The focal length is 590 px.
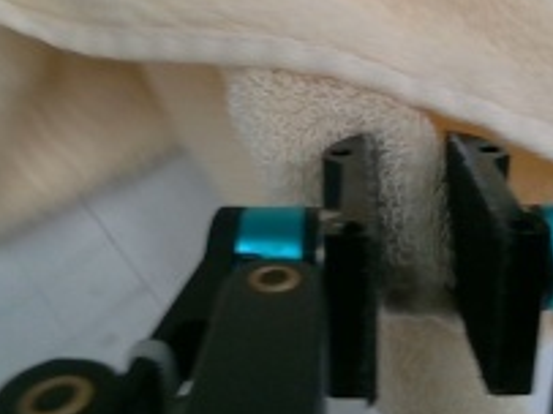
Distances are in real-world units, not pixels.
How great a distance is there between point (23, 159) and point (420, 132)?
0.121 meters

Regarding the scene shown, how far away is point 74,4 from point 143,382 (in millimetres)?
67

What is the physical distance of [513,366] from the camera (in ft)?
0.266

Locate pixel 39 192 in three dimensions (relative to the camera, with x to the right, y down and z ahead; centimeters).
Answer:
(-6.9, -0.5, 18.4)

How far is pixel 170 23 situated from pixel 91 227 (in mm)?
106

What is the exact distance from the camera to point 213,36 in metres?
0.097

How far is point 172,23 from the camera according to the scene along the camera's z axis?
97 millimetres

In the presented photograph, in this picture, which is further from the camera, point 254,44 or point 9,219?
point 9,219

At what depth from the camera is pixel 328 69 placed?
98 millimetres

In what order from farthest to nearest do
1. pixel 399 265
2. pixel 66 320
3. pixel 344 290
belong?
pixel 66 320 → pixel 399 265 → pixel 344 290

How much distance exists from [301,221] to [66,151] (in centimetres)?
11.9

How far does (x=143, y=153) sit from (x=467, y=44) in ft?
0.381

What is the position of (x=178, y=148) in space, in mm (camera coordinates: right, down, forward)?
(-32, -20, 199)

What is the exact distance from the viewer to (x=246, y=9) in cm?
9.6

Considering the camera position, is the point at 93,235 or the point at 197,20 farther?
the point at 93,235

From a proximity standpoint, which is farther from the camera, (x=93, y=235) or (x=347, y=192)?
(x=93, y=235)

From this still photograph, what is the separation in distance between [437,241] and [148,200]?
0.370 ft

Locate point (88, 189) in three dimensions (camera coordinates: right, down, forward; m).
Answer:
(-0.058, -0.006, 0.191)

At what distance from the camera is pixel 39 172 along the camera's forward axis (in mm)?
181

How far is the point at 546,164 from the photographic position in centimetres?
11.1

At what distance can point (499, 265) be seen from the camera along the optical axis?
0.077 meters

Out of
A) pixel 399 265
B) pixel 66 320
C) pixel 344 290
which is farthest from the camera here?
pixel 66 320

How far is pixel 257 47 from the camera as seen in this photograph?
0.097m
